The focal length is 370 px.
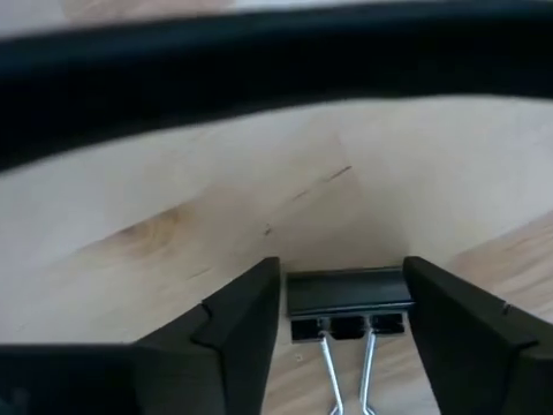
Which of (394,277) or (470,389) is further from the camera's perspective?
(394,277)

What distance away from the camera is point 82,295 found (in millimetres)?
113

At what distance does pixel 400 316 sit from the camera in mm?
96

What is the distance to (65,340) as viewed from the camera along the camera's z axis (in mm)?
116

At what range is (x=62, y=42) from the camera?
0.332 feet

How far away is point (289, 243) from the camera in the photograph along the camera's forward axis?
106 mm

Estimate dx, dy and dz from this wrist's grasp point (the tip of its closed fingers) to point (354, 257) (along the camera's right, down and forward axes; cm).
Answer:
(0.2, -0.6, -0.2)

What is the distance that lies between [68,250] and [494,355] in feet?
0.360

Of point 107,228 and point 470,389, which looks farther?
point 107,228

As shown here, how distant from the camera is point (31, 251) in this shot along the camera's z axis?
112 millimetres

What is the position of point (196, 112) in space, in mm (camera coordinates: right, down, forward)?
(-21, -25, 102)

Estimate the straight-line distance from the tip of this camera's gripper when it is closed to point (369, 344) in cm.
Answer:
2.2

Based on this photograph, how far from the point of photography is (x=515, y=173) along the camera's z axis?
0.099m

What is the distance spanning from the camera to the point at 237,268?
0.356 ft

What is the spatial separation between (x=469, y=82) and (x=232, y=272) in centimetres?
8.4

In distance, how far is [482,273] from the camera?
0.340 feet

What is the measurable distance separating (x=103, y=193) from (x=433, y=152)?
9.2 centimetres

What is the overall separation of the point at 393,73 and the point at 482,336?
0.067 metres

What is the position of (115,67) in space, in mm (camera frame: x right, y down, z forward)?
(-41, -36, 100)

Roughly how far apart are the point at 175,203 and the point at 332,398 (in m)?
0.075

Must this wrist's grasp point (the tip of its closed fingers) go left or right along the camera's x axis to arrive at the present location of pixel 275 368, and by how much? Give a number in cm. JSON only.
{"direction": "left", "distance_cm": 2.0}

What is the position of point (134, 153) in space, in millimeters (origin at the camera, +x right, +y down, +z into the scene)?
(-38, -15, 106)

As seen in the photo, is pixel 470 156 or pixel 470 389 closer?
pixel 470 389

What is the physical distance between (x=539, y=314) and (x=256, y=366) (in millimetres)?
87

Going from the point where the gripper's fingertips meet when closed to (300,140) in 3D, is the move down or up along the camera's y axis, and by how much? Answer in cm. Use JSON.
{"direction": "up", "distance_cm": 3.8}
